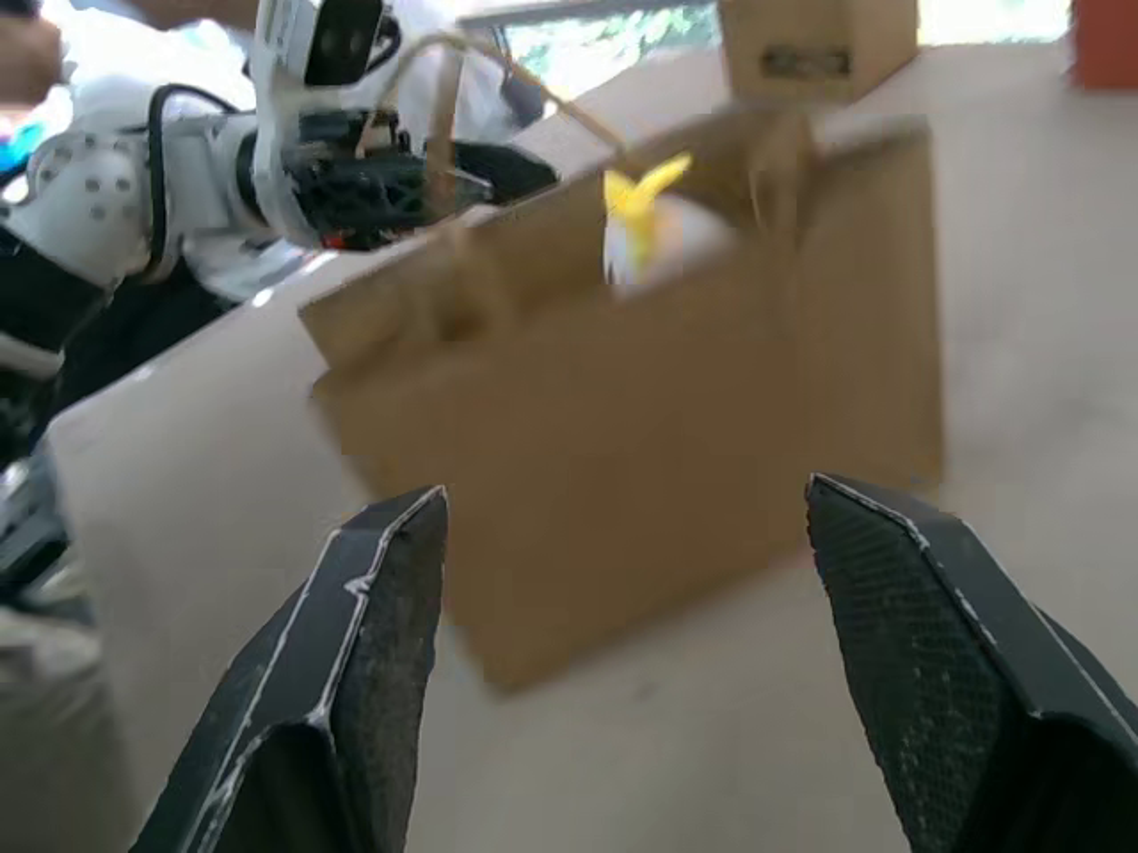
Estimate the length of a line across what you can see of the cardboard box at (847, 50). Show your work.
Actual size ≈ 15.6 cm
Endpoints: (724, 50), (918, 50)
Size in pixels = 918 - 724 = 194 px
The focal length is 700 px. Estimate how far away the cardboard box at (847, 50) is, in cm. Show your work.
Distance = focal length * actual size / size in pixels = 700 * 15.6 / 194 = 56.3 cm
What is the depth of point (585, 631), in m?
0.251
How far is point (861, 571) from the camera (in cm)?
8.6
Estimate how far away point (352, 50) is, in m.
0.296
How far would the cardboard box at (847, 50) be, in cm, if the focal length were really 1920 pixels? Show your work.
Distance = focal length * actual size / size in pixels = 1920 * 15.6 / 194 = 154.4 cm
